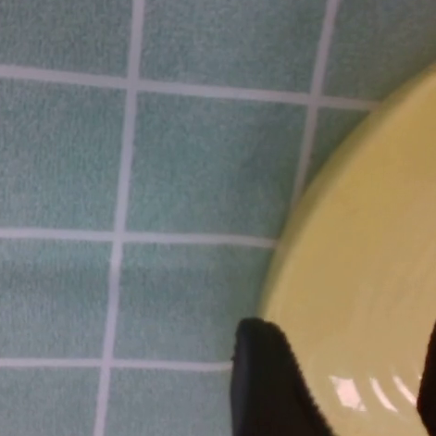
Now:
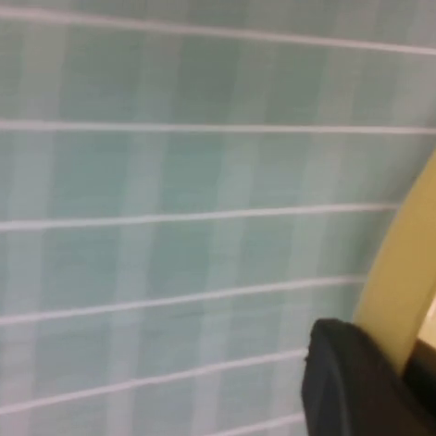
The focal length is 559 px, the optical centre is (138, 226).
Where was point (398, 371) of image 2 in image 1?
on the gripper
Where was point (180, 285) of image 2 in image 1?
out of view
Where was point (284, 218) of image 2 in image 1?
out of view
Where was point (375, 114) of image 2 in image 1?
out of view
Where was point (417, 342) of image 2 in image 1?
on the gripper
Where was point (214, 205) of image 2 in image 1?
out of view
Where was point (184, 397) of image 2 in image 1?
out of view
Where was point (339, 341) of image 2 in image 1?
on the gripper
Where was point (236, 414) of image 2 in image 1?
out of view
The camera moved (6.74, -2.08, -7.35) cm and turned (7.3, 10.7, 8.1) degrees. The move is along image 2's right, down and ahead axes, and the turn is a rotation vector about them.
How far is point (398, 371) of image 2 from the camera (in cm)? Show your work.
In image 1: it moves with the camera, so can't triangulate
Depth by eye ≈ 9.5 cm
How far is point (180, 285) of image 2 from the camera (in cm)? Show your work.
In image 1: out of view, so can't triangulate
Depth by eye ≈ 27.0 cm
